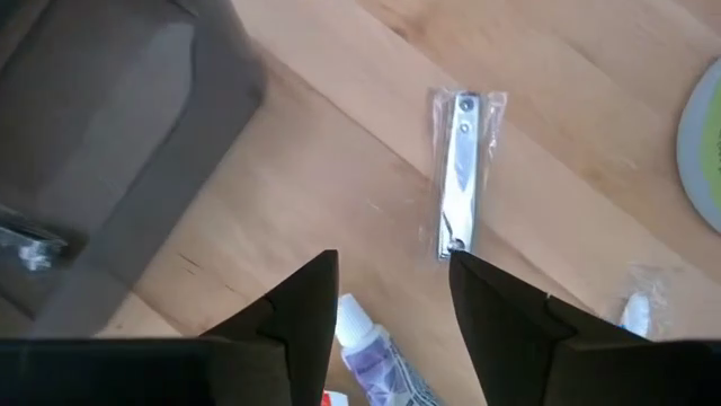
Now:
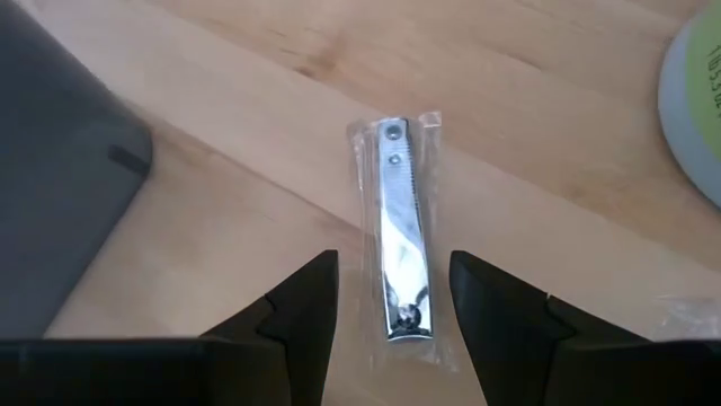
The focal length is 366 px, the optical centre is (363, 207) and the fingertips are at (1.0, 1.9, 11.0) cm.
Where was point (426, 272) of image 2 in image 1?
[472, 219]
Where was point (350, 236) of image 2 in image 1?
[417, 179]
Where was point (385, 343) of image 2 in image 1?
[436, 260]
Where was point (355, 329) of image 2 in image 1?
[413, 248]
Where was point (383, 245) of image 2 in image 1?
[445, 193]
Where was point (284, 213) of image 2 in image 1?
[367, 152]
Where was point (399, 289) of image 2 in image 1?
[451, 226]
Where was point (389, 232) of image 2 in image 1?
[450, 184]
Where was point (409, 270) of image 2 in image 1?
[460, 214]
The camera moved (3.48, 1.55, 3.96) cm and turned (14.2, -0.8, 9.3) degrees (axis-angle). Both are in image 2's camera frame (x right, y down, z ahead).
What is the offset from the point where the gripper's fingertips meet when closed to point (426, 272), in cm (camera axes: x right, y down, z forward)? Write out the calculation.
Match in image 1: (472, 219)
Lens distortion: small
With the camera's turn undone = (472, 219) rotated by (-14.2, 0.8, -9.3) degrees = (489, 293)
Parallax in x = 489 − 426 = 63 px
Pixels from centre = 489 − 363 = 126 px
Depth = (focal length × move right − pixels from centre × move ahead) / parallax = (366 × 3.48 − 126 × 3.96) / 63 = (1273.68 − 498.96) / 63 = 774.72 / 63 = 12.3 cm
Right of the camera = (x − centre x) × depth / focal length = (426 − 363) × 12.3 / 366 = 2.1 cm
Down from the camera = (y − centre y) × depth / focal length = (272 − 207) × 12.3 / 366 = 2.2 cm
From the fingertips = (right, down, depth) − fingertips = (2.1, 2.2, 12.3) − (1.0, 1.9, 11.0) = (1.1, 0.3, 1.3) cm
Between the fingers? maybe
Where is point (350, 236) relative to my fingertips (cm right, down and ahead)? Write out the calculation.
Match in image 1: (417, 179)
Lens distortion: small
With the camera's turn undone = (417, 179) rotated by (-14.2, 0.8, -9.3) degrees = (425, 261)
Parallax in x = 425 − 350 = 75 px
Pixels from centre = 425 − 363 = 62 px
Depth = (focal length × move right − pixels from centre × move ahead) / parallax = (366 × 3.48 − 62 × 3.96) / 75 = (1273.68 − 245.52) / 75 = 1028.16 / 75 = 13.7 cm
Right of the camera = (x − centre x) × depth / focal length = (350 − 363) × 13.7 / 366 = -0.5 cm
Down from the camera = (y − centre y) × depth / focal length = (236 − 207) × 13.7 / 366 = 1.1 cm
From the fingertips = (right, down, depth) − fingertips = (-0.5, 1.1, 13.7) − (1.0, 1.9, 11.0) = (-1.5, -0.8, 2.7) cm
Between the fingers? no
